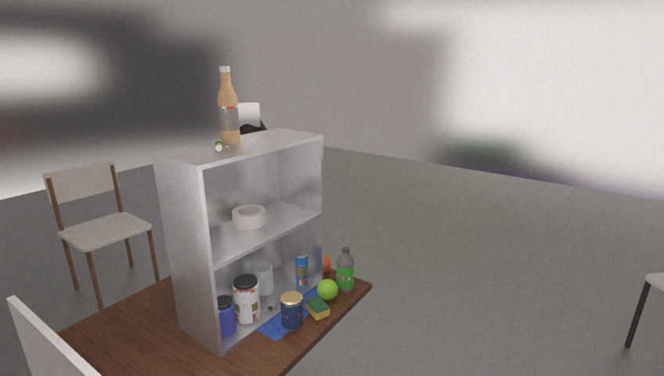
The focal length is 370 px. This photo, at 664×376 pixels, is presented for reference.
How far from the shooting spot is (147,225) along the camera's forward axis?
2528 millimetres

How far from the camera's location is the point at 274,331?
48.81 inches

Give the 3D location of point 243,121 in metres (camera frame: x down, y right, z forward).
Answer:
(-0.264, -0.351, 1.474)

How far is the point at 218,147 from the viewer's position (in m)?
1.07

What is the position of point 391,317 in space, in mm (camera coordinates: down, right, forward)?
(813, 371, 2340)

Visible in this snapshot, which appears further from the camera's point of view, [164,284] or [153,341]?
[164,284]

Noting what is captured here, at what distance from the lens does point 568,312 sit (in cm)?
239.8

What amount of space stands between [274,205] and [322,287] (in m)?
0.37

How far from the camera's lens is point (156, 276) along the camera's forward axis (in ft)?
8.66

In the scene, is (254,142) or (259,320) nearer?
(254,142)

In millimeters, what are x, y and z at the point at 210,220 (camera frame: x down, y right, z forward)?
(110, -413, 1266)

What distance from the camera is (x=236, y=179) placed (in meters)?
1.32

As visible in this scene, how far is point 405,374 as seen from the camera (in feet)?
6.31

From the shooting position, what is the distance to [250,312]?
1241 millimetres

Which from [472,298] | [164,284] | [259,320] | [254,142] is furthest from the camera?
[472,298]

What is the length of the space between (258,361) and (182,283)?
0.33 m

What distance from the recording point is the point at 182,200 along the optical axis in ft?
3.35

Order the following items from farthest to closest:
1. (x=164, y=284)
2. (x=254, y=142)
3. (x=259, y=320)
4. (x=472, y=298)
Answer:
(x=472, y=298), (x=164, y=284), (x=259, y=320), (x=254, y=142)

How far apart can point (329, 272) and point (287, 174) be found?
0.46 m

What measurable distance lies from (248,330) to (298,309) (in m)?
0.18

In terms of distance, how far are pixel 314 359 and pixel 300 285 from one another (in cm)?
77.8

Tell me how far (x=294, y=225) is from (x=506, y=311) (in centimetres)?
179.8
